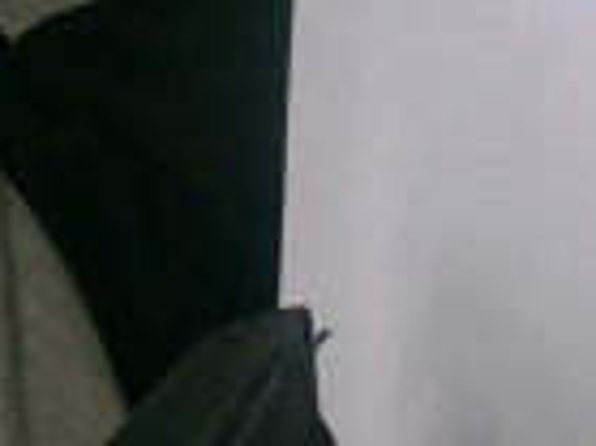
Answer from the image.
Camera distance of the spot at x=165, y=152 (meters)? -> 0.249 m
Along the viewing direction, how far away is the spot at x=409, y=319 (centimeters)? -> 13.4 cm
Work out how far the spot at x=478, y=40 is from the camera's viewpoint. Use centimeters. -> 14.2 cm
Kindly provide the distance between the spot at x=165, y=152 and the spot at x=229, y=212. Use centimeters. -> 2.4 cm
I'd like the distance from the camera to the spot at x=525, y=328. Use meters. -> 0.128 m
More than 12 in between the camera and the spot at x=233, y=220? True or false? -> False
